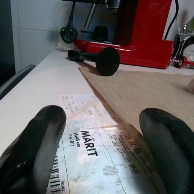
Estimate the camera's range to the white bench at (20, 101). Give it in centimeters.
15.8 centimeters
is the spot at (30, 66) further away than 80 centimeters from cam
no
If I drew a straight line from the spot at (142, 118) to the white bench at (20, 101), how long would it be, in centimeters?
11.8 centimeters
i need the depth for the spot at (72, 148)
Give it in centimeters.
10.4 centimeters
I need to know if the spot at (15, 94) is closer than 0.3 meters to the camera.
yes
